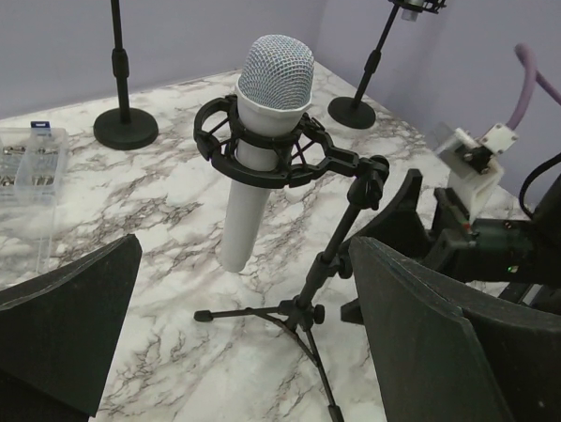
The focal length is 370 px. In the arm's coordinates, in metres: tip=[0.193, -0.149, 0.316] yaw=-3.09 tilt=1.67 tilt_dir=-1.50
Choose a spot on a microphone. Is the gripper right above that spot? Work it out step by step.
Microphone: at (274, 84)
Going straight down, the gripper lands: below the picture
Gap right in the picture ≈ 0.010 m
Gap up in the picture ≈ 0.107 m
Picture right, in the arm's axes = (cos(yaw), sin(yaw)) = (cos(-3.09), sin(-3.09)) = (-0.999, -0.052)
Picture up, in the arm's axes = (-sin(yaw), cos(yaw)) = (0.052, -0.999)
Move = gap right × picture right + gap up × picture up = 0.010 × (-0.999, -0.052) + 0.107 × (0.052, -0.999) = (-0.004, -0.107) m
New position = tip + move = (0.193, -0.149) + (-0.004, -0.107) = (0.189, -0.256) m
Distance to move = √((-0.004)² + (-0.107)²) = 0.107 m
Lined up (within 0.02 m)? 0.107 ≥ 0.02, so no
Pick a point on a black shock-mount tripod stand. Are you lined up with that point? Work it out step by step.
Black shock-mount tripod stand: at (370, 172)
Going straight down, the gripper lands: below the picture
Gap right in the picture ≈ 0.085 m
Gap up in the picture ≈ 0.100 m
Picture right, in the arm's axes = (cos(yaw), sin(yaw)) = (cos(-3.09), sin(-3.09)) = (-0.999, -0.052)
Picture up, in the arm's axes = (-sin(yaw), cos(yaw)) = (0.052, -0.999)
Move = gap right × picture right + gap up × picture up = 0.085 × (-0.999, -0.052) + 0.100 × (0.052, -0.999) = (-0.080, -0.104) m
New position = tip + move = (0.193, -0.149) + (-0.080, -0.104) = (0.113, -0.253) m
Distance to move = √((-0.080)² + (-0.104)²) = 0.131 m
Lined up (within 0.02 m)? 0.131 ≥ 0.02, so no
